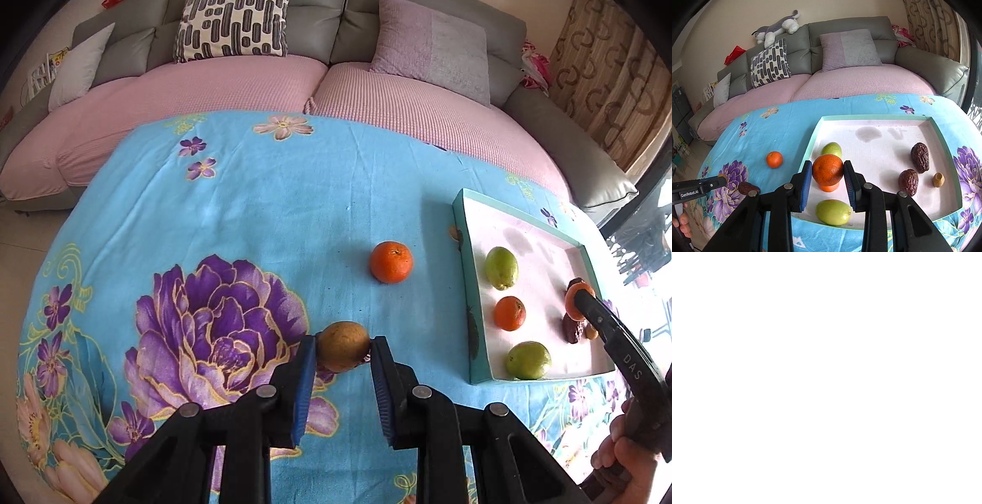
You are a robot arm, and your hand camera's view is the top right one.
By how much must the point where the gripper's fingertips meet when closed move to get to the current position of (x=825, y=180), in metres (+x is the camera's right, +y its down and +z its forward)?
(-0.001, 0.010, -0.017)

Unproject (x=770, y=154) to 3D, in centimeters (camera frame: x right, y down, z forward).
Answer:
(-12.3, 4.7, 23.7)

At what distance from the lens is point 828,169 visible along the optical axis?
0.112 metres

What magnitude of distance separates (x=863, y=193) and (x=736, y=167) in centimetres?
34.3

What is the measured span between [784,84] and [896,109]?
0.682 meters

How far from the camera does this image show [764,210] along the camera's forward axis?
0.062m

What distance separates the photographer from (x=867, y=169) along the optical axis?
19.8 cm

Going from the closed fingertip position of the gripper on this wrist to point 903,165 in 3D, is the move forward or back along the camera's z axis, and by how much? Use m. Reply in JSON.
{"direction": "forward", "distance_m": 0.054}

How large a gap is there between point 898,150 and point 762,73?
1025 millimetres

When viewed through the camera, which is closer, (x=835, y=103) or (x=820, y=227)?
(x=820, y=227)

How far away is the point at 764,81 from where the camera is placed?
2.647ft

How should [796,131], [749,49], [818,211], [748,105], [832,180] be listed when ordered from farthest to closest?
[749,49], [748,105], [796,131], [818,211], [832,180]

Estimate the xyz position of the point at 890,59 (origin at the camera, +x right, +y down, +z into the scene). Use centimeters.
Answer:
(51.3, -59.5, 71.4)

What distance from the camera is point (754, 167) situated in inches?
9.93

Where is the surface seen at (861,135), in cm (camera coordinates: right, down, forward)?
(7.8, 0.5, 25.9)

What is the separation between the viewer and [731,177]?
23.2 centimetres

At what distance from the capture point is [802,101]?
0.437 meters

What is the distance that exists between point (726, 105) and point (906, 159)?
1391mm

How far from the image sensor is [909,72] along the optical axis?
0.498 meters

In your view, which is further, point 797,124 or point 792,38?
point 792,38

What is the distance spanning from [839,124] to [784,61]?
0.840 m

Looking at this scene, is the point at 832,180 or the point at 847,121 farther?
the point at 847,121

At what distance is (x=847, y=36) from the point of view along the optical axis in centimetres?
62.7

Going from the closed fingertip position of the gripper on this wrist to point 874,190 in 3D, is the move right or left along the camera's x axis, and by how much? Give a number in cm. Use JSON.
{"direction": "right", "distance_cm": 3.2}

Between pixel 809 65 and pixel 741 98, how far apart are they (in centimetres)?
65.2

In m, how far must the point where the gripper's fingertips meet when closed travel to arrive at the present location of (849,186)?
0.046

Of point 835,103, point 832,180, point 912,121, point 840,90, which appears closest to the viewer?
point 832,180
